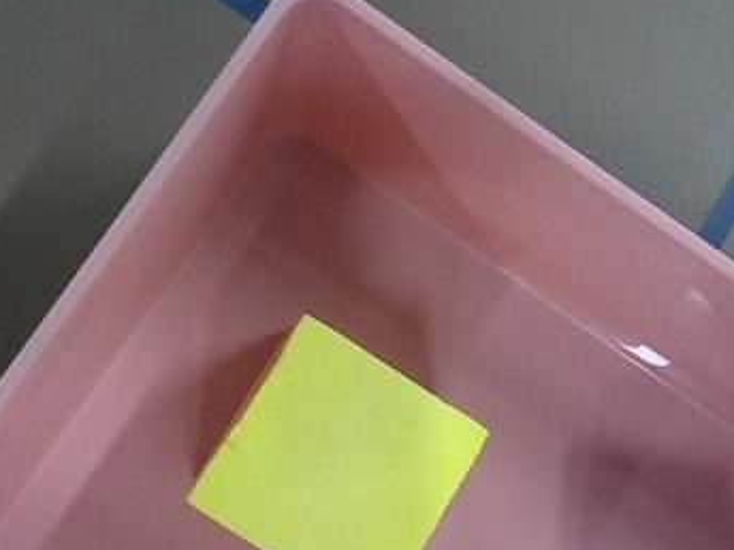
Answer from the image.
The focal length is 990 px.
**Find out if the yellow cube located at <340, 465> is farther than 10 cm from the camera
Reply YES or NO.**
YES

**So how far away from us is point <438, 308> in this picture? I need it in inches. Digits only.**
13.5

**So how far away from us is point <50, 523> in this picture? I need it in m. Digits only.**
0.318

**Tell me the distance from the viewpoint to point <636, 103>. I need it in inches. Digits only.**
14.4

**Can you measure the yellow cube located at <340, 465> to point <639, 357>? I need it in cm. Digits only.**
13.0

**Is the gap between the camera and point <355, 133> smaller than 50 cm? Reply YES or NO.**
YES

